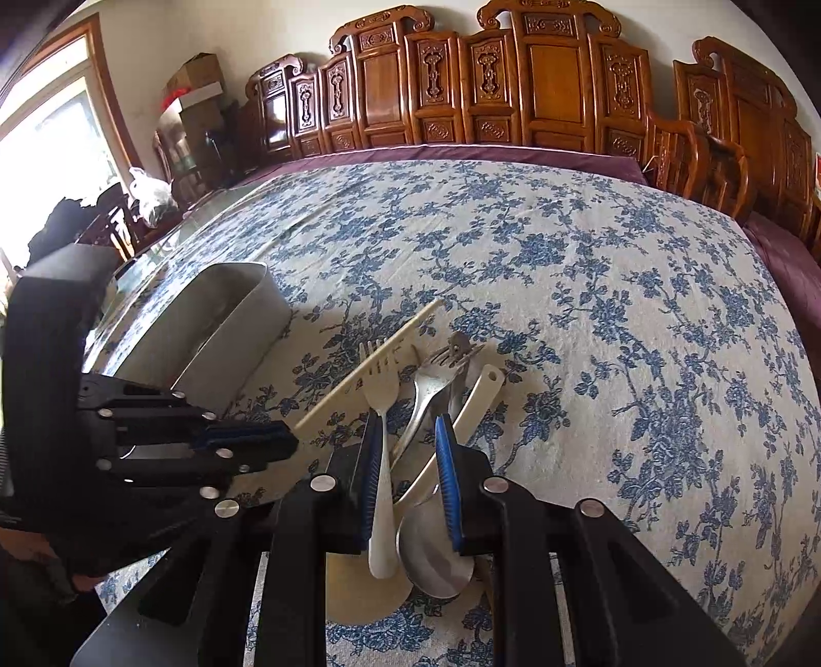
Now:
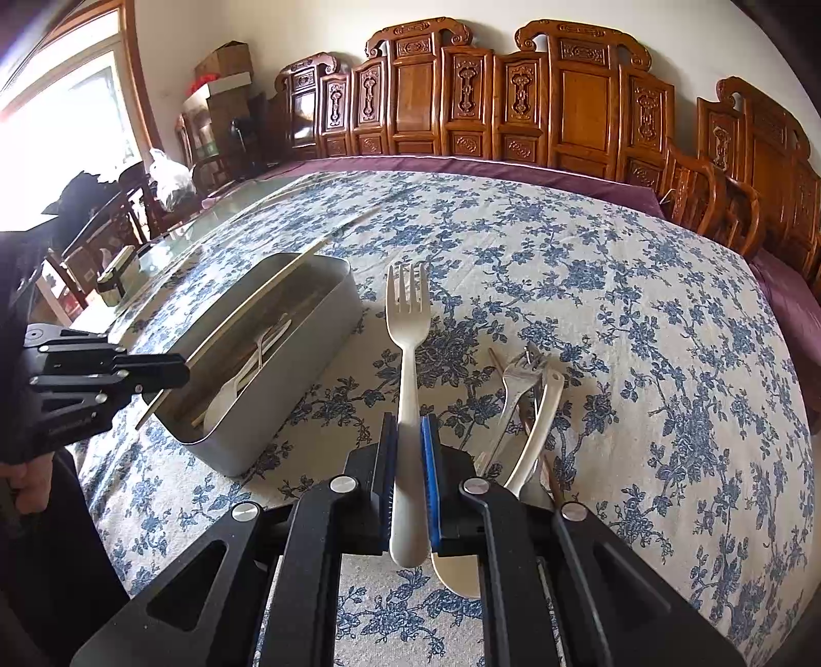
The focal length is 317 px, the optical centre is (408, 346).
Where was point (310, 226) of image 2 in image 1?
[263, 230]
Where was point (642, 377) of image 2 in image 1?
[606, 367]
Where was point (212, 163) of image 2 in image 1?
[190, 176]
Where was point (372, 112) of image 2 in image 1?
[341, 108]
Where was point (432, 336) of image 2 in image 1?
[354, 335]
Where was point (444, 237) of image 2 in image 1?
[387, 226]
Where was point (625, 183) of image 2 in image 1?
[605, 154]
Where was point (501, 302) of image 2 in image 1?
[435, 290]
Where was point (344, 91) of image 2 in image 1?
[313, 90]
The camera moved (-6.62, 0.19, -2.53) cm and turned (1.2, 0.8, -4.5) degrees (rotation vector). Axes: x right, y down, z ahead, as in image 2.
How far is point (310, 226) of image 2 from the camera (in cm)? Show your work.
Match in image 1: (263, 230)
Lens distortion: too large to triangulate
Depth: about 48.1 cm
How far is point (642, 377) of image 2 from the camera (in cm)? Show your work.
Match in image 1: (606, 367)
Lens distortion: too large to triangulate
Depth: about 21.2 cm
